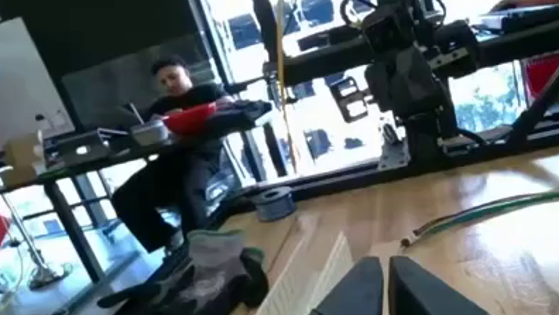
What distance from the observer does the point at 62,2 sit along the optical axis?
249.6 cm

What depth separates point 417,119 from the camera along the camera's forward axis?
2.363 feet

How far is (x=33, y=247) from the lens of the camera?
3.41 m

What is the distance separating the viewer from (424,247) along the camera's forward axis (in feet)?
1.57

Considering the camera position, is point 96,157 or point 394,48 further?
point 96,157

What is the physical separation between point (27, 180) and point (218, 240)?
6.685ft

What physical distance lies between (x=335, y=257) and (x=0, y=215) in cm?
379.5

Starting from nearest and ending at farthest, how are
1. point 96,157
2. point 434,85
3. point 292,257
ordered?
point 292,257, point 434,85, point 96,157

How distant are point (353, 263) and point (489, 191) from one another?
21.0cm

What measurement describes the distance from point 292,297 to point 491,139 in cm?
42.3

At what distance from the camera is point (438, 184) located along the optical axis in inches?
25.02

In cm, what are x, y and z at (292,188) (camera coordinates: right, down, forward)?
(2.5, 5.4, 78.3)

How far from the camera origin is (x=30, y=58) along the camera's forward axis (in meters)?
2.62

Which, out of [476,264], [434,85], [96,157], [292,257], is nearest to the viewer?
[476,264]

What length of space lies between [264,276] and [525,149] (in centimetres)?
43.6

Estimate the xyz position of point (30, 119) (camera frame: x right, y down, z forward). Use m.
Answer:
(-1.330, -0.196, 2.694)

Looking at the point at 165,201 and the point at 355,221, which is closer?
the point at 355,221

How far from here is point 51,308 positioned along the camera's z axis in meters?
2.82

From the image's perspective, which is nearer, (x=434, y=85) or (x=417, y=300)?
(x=417, y=300)

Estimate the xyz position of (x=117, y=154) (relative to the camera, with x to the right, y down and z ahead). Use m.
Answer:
(-0.657, -0.006, 2.002)

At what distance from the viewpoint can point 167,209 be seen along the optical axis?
2297 millimetres

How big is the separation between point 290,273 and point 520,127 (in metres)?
0.44

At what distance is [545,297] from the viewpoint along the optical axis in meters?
0.35
